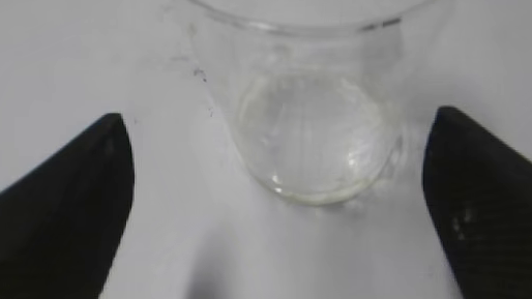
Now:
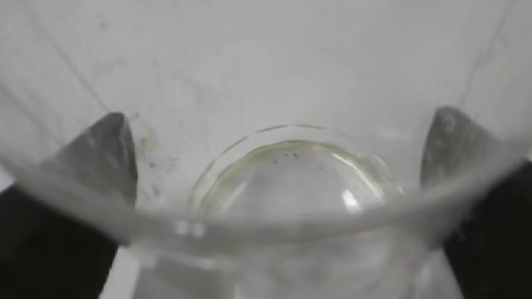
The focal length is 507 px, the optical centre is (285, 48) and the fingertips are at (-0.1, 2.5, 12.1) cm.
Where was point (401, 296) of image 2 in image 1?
[383, 169]
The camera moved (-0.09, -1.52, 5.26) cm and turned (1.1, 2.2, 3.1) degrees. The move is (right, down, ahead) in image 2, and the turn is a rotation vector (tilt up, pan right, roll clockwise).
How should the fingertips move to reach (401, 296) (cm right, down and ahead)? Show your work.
In image 1: (383, 169)
Lens distortion: small
Corrected for the turn = (383, 169) rotated by (-1.1, -2.2, -3.1) degrees = (370, 174)
Parallax in y = 174 − 296 = -122 px
Pixels from centre = 174 − 48 = 126 px
Depth = (focal length × move down − pixels from centre × move ahead) ÷ parallax = (507 × (-1.52) − 126 × 5.26) ÷ (-122) = (-770.64 − 662.76) ÷ (-122) = -1433.4 ÷ (-122) = 11.7 cm
Right of the camera = (x − centre x) × depth ÷ focal length = (401 − 285) × 11.7 ÷ 507 = 2.7 cm
Down from the camera = (y − centre y) × depth ÷ focal length = (296 − 48) × 11.7 ÷ 507 = 5.7 cm
From the fingertips = (right, down, depth) − fingertips = (2.7, 5.7, 11.7) − (-0.1, 2.5, 12.1) = (2.8, 3.2, -0.4) cm
Between the fingers? no
